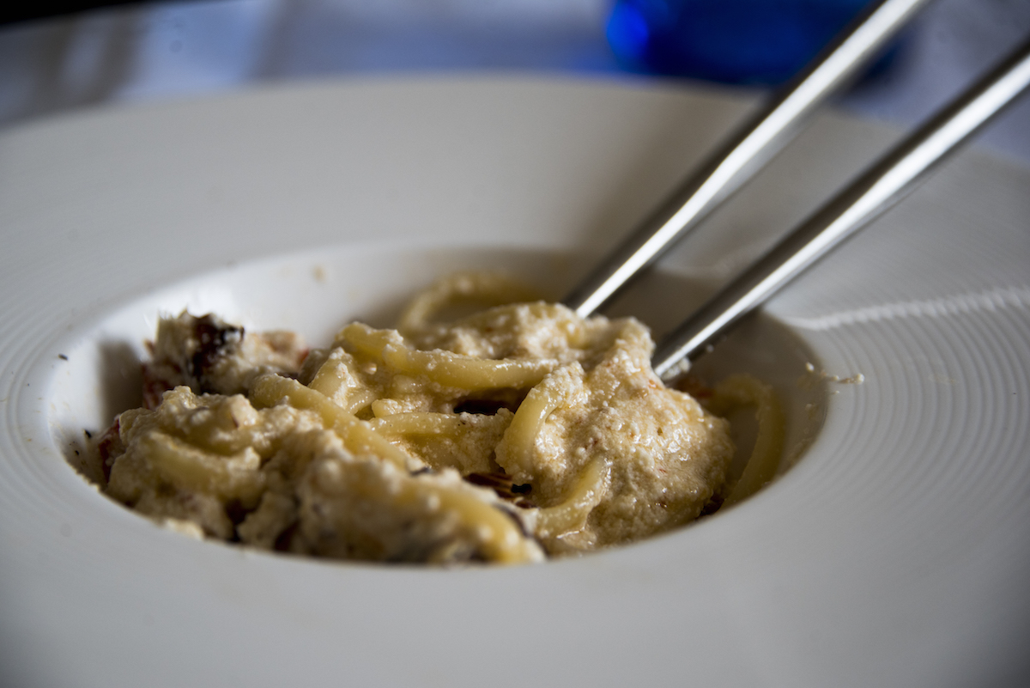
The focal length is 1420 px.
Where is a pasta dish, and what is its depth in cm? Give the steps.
Location: (427, 434)
Endpoints: (97, 444), (777, 434)
Size in pixels = √((777 - 97)² + (444 - 434)²) = 680 px
Real size ≈ 11.4 cm
Depth = focal length · real size / size in pixels = 1420 · 11.4 / 680 = 23.8 cm
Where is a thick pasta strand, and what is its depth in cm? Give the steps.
Location: (445, 363)
Endpoints: (338, 337), (540, 380)
Size in pixels = √((540 - 338)² + (380 - 337)²) = 207 px
Real size ≈ 3.6 cm
Depth = focal length · real size / size in pixels = 1420 · 3.6 / 207 = 24.7 cm
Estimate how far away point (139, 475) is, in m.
0.22
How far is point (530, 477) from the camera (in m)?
0.24
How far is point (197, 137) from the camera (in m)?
0.32
